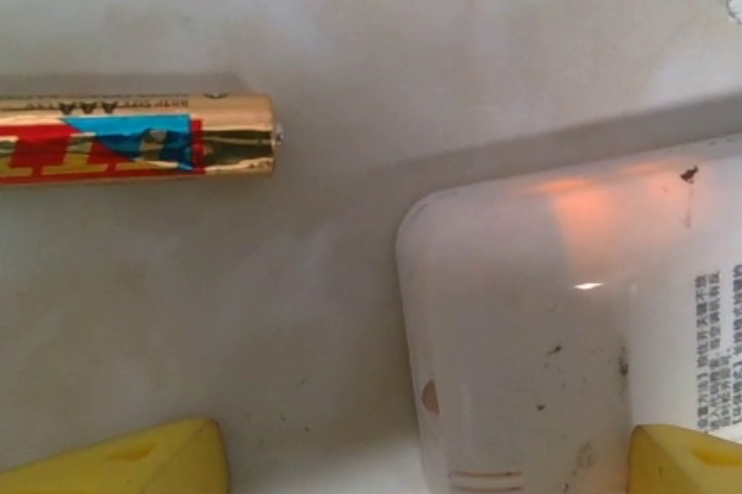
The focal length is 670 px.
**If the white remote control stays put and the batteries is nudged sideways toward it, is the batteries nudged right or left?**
right

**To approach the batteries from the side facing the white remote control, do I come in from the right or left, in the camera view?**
right

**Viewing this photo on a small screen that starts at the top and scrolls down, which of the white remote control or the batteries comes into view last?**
the white remote control

